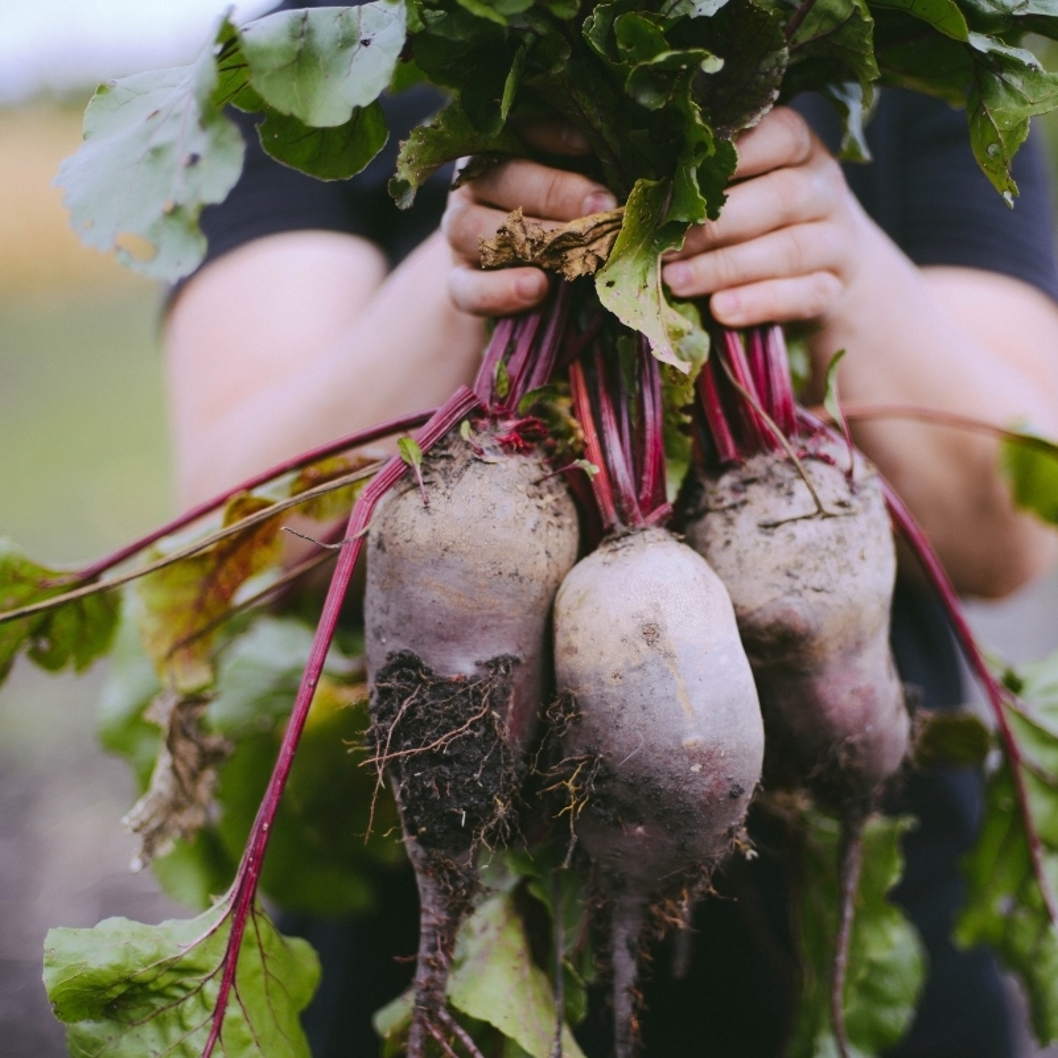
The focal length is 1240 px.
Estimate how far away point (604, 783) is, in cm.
42.8
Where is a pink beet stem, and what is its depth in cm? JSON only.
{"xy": [254, 484], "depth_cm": 44.9}
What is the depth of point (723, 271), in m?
0.443
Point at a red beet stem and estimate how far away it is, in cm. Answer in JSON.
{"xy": [979, 674], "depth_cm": 51.4}
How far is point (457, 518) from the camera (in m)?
0.427
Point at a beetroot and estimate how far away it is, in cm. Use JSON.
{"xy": [811, 613], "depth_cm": 44.8}
